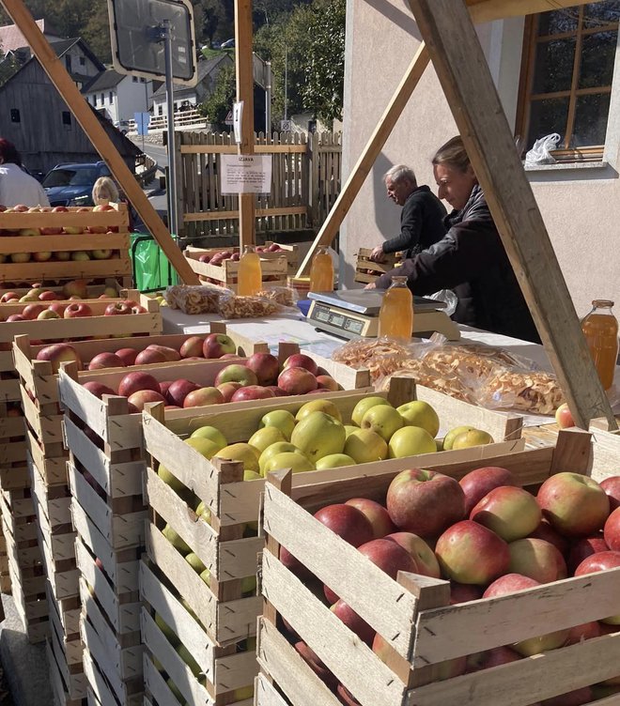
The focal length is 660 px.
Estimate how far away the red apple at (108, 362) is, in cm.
249.0
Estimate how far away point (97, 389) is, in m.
2.168
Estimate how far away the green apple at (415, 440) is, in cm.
175.4
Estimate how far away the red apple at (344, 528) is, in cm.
126.2
